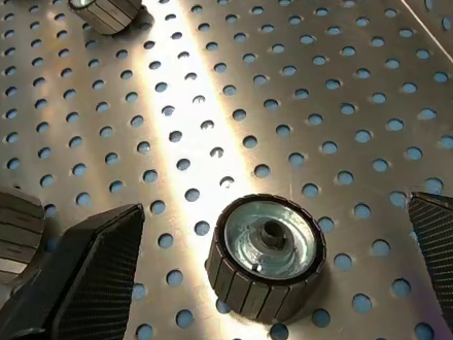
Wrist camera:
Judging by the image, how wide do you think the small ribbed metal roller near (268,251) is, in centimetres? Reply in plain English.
roughly 3.6 cm
